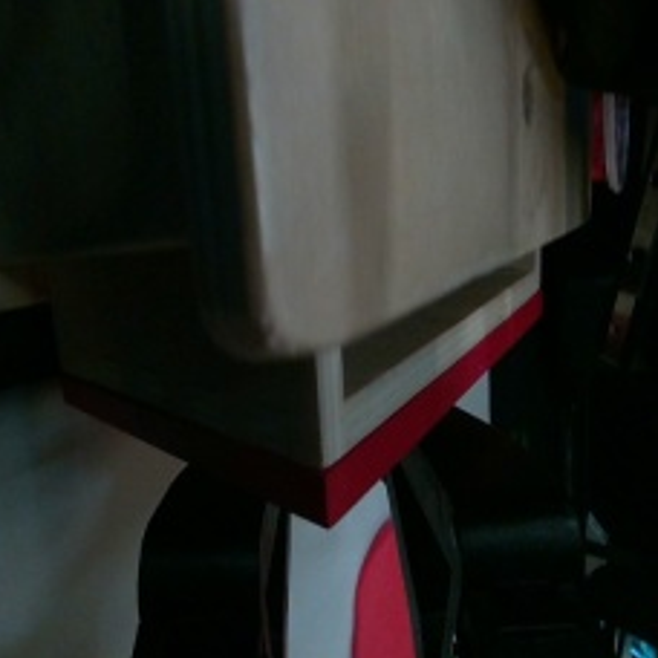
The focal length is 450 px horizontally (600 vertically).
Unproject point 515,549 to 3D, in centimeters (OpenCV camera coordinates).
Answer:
(3.0, 2.6, 7.2)

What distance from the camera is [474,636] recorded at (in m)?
0.068

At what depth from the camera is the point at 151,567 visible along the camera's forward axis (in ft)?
0.228

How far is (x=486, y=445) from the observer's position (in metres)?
0.091

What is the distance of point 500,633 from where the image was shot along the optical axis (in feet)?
0.222

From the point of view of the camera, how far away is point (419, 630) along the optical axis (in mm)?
102

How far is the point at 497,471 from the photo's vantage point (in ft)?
0.269

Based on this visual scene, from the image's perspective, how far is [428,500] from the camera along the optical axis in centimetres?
7.9

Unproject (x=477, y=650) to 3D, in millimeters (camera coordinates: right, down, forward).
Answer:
(22, 36, 66)

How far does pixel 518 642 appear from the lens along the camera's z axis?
2.63 inches

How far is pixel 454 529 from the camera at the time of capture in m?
0.073
